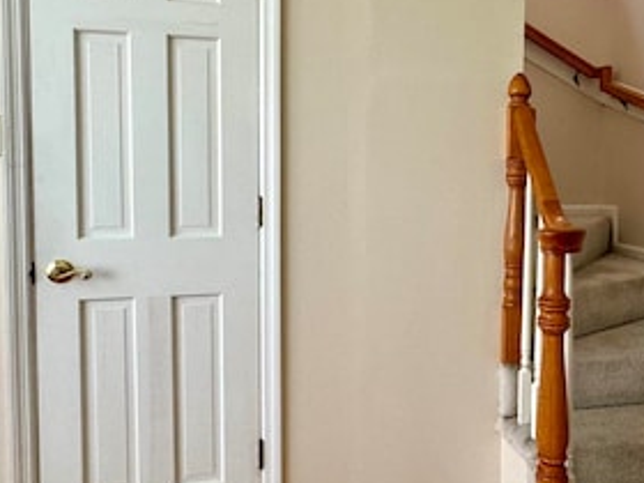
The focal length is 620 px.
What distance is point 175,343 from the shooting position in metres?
1.97

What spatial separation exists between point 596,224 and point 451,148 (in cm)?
138

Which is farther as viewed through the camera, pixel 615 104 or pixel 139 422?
pixel 615 104

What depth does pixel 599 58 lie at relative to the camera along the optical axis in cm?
319

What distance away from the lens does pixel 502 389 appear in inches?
78.5

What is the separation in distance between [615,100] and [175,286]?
224cm

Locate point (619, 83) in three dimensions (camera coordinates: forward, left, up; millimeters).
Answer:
(2954, -1553, 820)

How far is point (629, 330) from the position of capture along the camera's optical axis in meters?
2.32

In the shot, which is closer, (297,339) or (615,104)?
(297,339)

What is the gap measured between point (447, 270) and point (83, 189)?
109 centimetres

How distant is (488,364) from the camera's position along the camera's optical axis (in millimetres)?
2023

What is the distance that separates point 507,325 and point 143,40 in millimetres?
1384

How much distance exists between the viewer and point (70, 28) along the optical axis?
6.03 feet

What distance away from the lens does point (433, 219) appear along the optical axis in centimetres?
196

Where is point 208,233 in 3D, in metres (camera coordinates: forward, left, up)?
(1.94, 0.31, 0.03)

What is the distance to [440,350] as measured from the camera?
6.58ft

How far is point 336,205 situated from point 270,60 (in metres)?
0.47

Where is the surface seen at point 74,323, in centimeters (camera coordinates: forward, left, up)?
(194, 67, -22)

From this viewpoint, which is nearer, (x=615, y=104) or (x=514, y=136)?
(x=514, y=136)

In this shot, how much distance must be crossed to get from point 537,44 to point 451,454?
1987 millimetres

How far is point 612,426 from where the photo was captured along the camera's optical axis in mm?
1851
